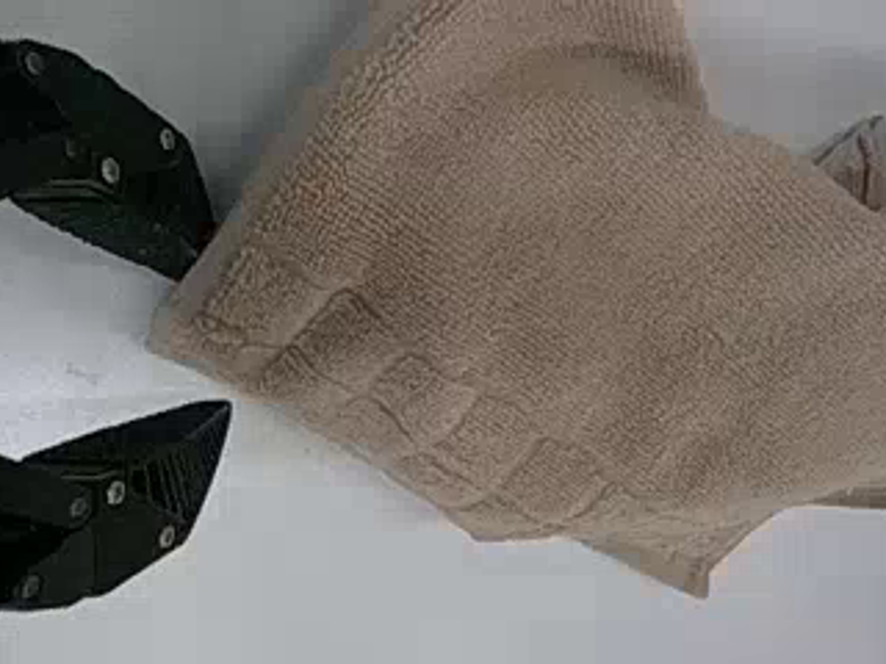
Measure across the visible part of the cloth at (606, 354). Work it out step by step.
Physical span ≈ 17.1 cm
Edge pixels: (500, 538), (738, 129)
Span in pixels = √((738 − 500)² + (538 − 129)²) = 473 px
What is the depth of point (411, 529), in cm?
27.3
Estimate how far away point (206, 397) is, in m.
0.216
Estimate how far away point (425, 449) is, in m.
0.211
